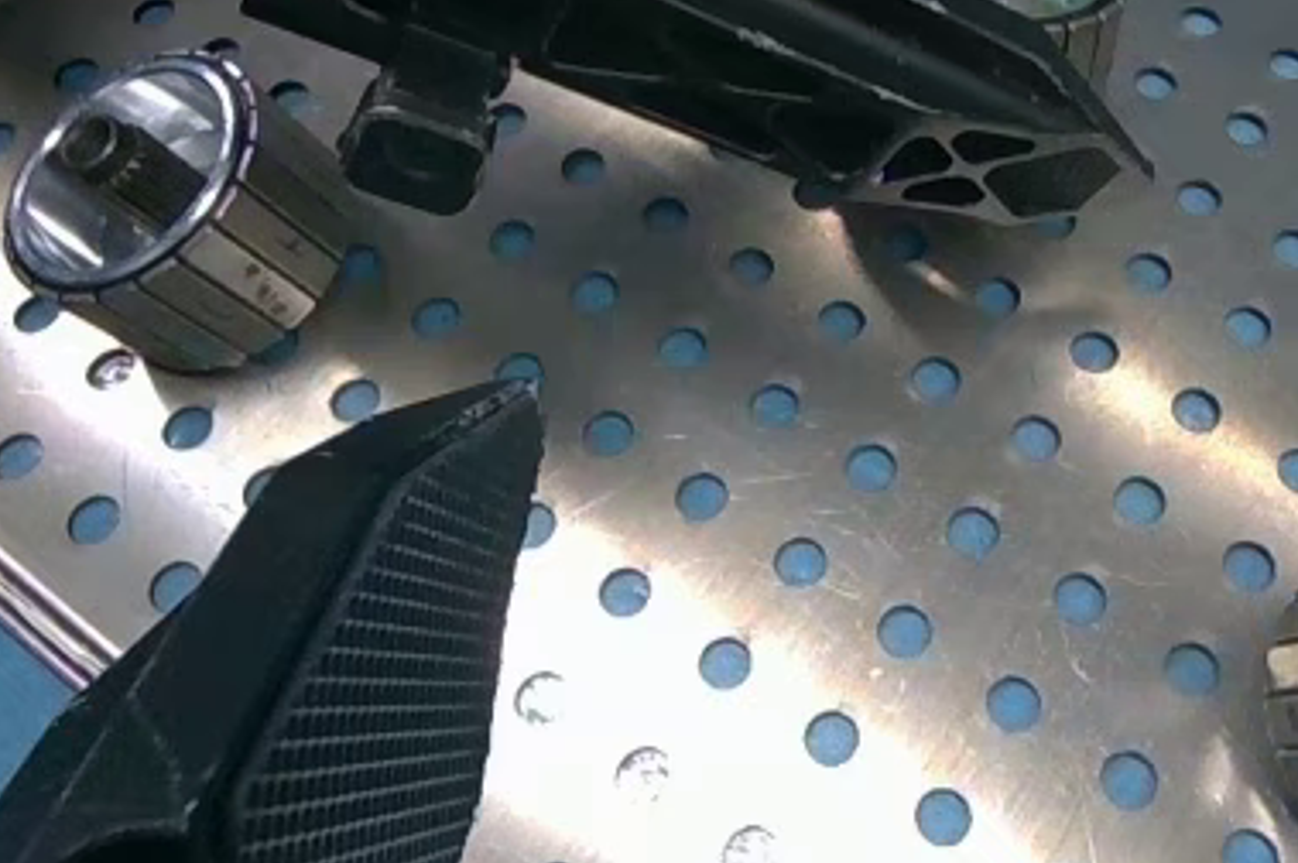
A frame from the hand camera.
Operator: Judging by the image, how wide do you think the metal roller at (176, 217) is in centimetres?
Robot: About 4 centimeters
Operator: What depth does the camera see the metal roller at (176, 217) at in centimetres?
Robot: About 17 centimeters
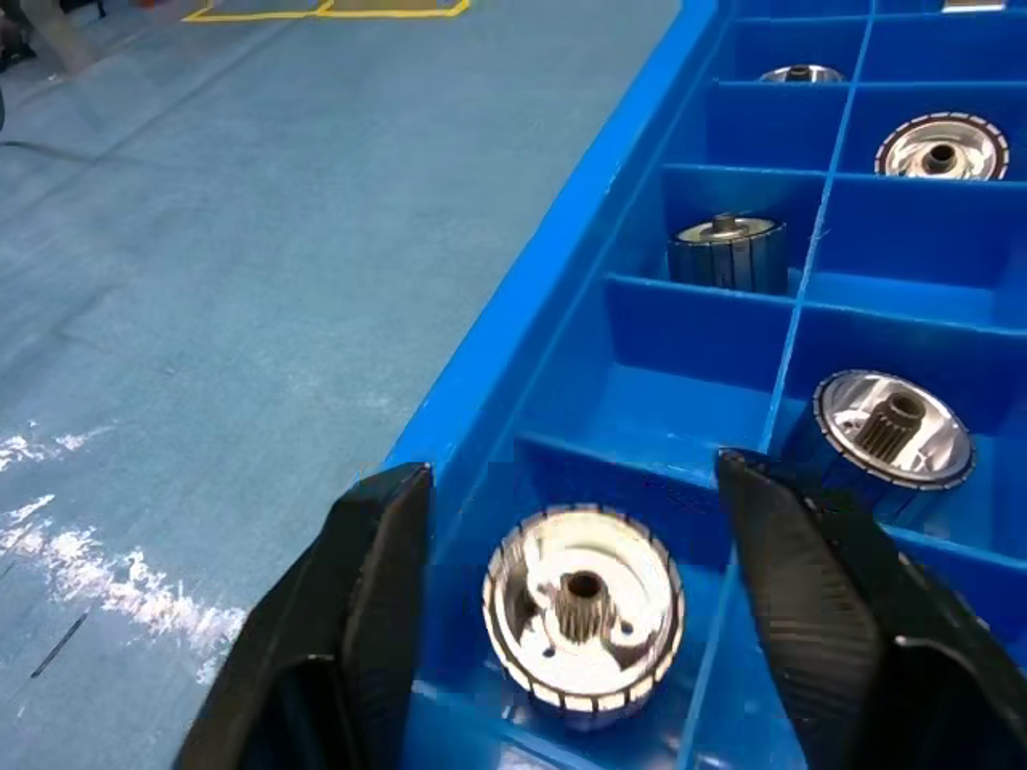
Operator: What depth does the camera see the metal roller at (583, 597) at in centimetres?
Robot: About 13 centimeters
